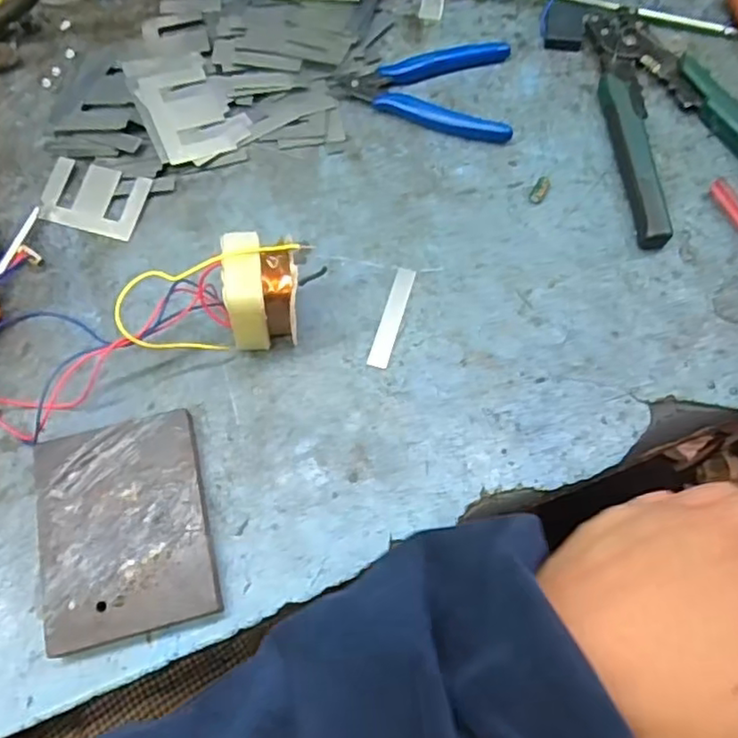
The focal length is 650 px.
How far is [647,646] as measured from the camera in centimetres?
20.6

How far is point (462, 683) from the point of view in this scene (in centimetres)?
20.5

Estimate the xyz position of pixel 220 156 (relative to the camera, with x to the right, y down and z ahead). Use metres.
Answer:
(-0.097, -0.139, 0.423)

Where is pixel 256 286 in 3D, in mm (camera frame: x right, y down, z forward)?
(-56, -41, 322)

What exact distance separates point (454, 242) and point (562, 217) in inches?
2.79

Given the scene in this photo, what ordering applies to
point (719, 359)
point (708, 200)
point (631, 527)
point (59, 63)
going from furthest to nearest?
1. point (59, 63)
2. point (708, 200)
3. point (719, 359)
4. point (631, 527)

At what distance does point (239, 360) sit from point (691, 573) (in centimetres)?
24.9

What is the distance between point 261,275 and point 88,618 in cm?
18.2

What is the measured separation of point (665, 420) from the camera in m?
0.353

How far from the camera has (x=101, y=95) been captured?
424mm

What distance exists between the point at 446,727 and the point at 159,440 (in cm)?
20.7

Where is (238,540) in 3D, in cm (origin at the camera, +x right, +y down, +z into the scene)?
(-6.7, 8.7, 33.0)

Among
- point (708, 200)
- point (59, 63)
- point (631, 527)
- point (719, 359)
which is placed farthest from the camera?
point (59, 63)

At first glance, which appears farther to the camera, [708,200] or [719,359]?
[708,200]

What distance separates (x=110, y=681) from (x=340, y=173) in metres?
0.314

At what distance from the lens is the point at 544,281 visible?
386mm

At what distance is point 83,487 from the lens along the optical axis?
12.92 inches

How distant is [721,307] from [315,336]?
0.236 metres

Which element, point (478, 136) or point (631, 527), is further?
point (478, 136)

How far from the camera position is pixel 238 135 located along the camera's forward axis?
0.429 meters

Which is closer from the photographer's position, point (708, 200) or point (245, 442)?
point (245, 442)

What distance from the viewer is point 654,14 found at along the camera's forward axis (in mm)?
465

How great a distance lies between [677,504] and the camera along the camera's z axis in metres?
0.254
